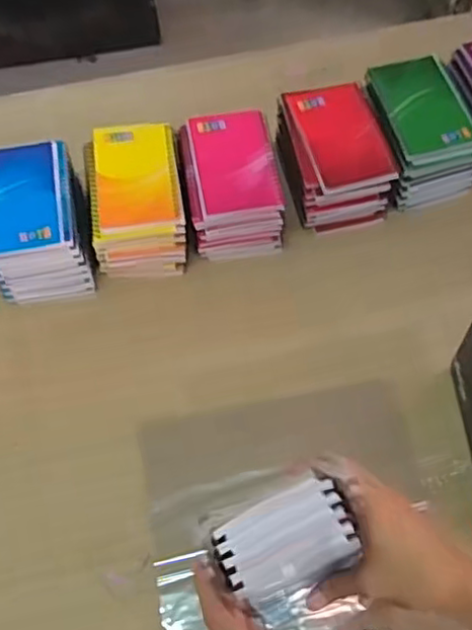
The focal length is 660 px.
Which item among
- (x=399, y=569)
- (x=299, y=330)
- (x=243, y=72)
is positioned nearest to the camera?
(x=399, y=569)

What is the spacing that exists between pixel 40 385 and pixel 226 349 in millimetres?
191

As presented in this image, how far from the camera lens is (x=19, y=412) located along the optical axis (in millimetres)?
668

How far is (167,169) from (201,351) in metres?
0.194

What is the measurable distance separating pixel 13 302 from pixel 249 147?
299 millimetres

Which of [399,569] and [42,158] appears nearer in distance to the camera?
[399,569]

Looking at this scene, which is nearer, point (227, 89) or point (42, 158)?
point (42, 158)

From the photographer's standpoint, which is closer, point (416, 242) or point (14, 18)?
point (416, 242)

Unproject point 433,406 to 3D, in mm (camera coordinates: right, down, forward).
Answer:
(198, 93, 640)

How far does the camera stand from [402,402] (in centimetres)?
63.7

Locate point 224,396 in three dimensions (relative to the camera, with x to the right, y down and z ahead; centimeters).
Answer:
(-1.0, 8.6, 67.2)

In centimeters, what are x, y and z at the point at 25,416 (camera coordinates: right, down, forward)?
(-20.7, 10.5, 66.7)

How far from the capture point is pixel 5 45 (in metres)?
2.452

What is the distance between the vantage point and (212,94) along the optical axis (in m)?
0.946

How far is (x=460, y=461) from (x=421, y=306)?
0.169 meters

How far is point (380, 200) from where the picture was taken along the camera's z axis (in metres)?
0.760

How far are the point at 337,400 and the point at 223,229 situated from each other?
0.216m

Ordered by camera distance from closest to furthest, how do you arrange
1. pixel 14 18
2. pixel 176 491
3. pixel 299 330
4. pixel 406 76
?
1. pixel 176 491
2. pixel 299 330
3. pixel 406 76
4. pixel 14 18

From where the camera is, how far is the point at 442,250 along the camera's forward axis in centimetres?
72.2

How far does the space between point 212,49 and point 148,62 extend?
0.237m

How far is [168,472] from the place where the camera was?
641 mm

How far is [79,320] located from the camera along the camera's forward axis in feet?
2.360

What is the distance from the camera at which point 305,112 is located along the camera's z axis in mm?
751
